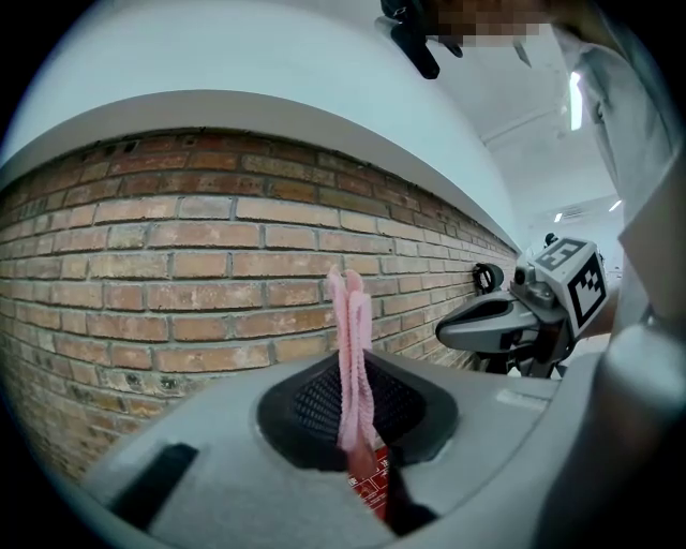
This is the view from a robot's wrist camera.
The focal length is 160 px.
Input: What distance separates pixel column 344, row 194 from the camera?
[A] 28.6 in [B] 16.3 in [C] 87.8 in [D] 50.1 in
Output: B
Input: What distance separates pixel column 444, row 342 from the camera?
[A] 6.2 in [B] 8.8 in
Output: A
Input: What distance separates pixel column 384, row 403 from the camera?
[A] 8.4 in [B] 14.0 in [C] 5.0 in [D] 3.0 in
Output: D
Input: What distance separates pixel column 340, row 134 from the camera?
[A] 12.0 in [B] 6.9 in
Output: A
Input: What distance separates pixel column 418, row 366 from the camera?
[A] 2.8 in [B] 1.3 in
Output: A
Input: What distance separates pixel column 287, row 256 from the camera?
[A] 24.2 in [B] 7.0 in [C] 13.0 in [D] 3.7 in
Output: C
